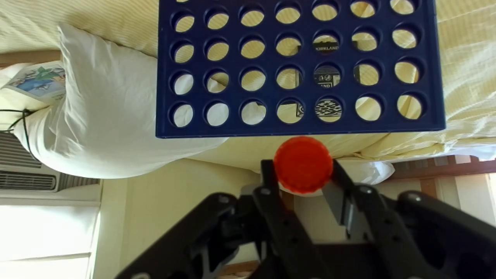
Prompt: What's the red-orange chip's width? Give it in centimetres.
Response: 3.1

